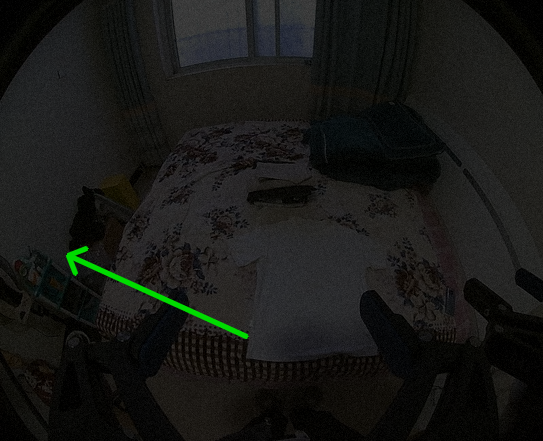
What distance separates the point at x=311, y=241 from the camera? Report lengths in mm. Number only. 869
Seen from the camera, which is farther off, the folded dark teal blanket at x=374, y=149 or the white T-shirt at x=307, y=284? folded dark teal blanket
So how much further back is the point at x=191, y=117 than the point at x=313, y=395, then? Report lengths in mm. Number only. 896
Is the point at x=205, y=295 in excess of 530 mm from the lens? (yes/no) yes
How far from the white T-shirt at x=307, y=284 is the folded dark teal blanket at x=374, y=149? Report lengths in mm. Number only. 733
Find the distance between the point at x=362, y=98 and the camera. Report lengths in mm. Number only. 1344
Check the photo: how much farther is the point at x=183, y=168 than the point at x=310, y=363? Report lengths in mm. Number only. 618
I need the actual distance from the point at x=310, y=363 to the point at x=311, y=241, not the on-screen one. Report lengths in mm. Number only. 489
